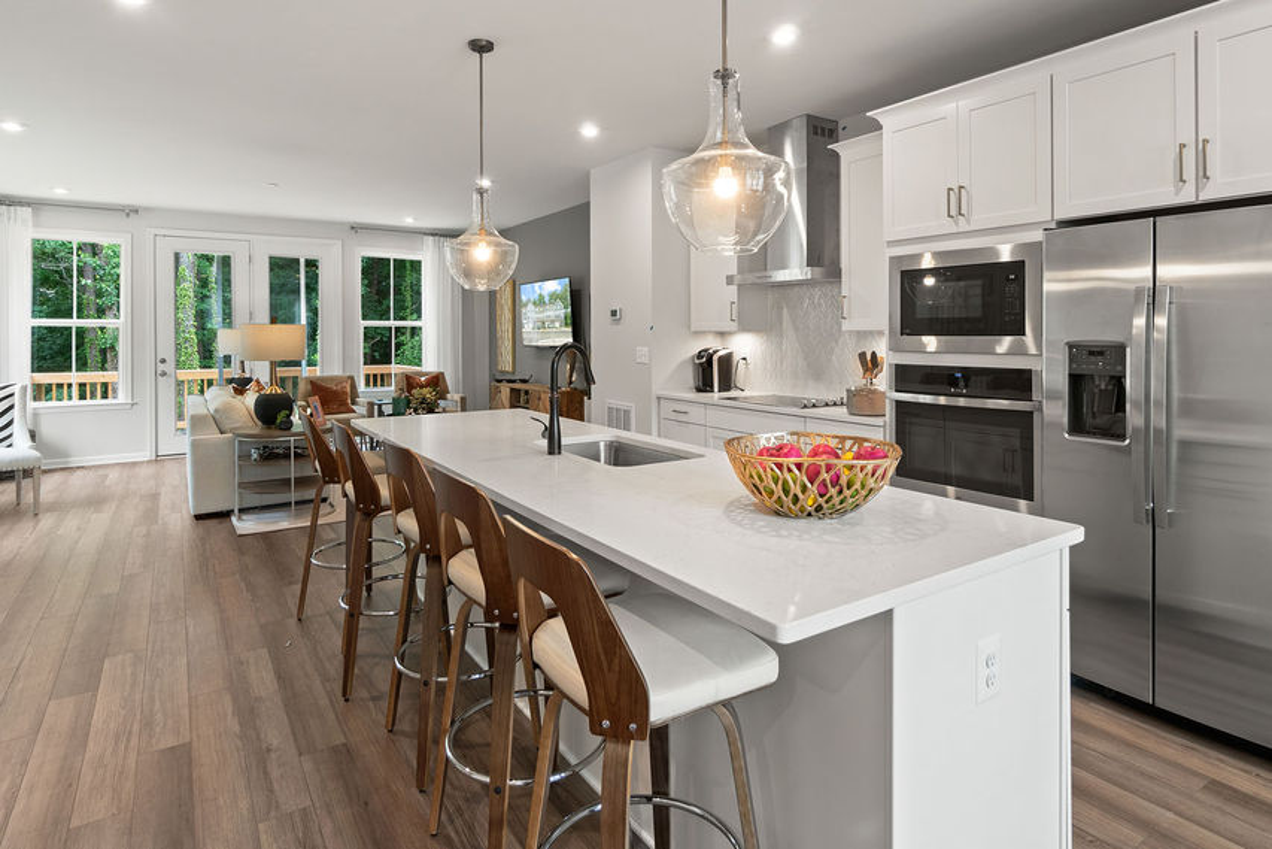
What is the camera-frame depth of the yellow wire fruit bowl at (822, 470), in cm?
162.3
